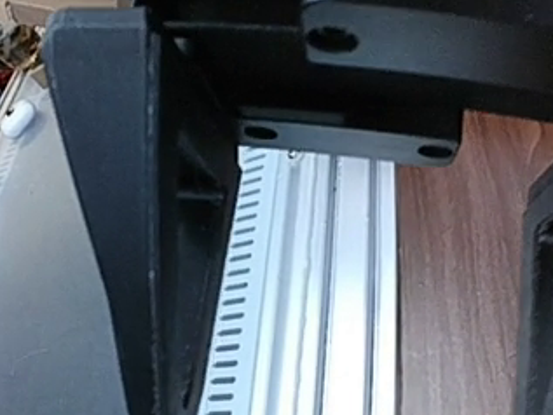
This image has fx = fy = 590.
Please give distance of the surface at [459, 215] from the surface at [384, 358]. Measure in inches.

About 3.8 in.

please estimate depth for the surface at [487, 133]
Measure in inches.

About 14.4 in.

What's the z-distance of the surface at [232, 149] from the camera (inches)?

About 5.2 in.

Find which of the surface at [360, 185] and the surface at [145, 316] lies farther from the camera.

The surface at [360, 185].

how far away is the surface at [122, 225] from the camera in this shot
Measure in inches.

About 3.4 in.

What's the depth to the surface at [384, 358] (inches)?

About 12.3 in.

